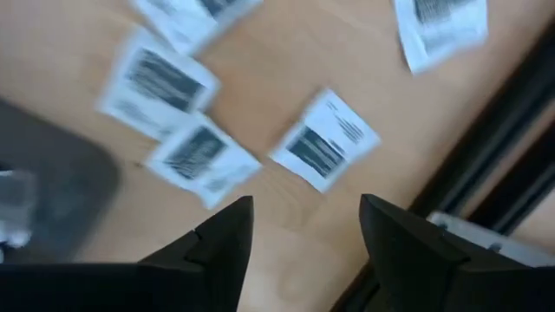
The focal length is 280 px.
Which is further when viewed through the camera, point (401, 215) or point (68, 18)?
point (68, 18)

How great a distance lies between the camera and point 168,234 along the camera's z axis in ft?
0.673

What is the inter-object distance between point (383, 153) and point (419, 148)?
26mm

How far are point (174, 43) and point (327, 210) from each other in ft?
0.489

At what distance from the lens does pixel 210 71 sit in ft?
0.523

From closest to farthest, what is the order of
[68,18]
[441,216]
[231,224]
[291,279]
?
[231,224] → [68,18] → [441,216] → [291,279]

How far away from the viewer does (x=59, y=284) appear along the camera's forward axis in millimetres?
34

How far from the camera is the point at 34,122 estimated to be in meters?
0.162

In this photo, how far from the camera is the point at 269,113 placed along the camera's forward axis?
174 mm

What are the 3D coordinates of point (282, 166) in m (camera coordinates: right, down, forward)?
(0.002, 0.006, 0.191)

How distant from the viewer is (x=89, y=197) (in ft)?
0.611

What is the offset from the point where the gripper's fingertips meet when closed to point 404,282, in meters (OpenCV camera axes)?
(0.023, 0.015, -0.034)

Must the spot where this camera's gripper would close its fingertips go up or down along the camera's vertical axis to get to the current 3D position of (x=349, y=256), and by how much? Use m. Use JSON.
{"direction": "down", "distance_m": 0.064}

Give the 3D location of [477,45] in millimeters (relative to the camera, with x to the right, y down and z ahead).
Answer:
(121, -69, 169)

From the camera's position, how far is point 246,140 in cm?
18.0

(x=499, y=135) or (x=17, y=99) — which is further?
(x=499, y=135)

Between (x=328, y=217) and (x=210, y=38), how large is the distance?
14.7 cm

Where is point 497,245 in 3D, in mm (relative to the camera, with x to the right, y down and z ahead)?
(170, 69, 216)

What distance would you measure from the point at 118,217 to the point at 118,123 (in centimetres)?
7.0

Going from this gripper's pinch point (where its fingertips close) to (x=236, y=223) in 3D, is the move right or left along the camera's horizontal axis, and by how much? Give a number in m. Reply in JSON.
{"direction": "left", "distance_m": 0.023}

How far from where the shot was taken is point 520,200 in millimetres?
202

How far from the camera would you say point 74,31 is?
0.475 ft

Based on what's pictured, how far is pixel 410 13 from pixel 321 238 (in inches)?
6.48

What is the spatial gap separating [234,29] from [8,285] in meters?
0.146

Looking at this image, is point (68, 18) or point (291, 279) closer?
point (68, 18)

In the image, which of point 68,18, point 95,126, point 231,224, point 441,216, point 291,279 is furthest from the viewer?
point 291,279

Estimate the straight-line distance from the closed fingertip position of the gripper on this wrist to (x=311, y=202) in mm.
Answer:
98
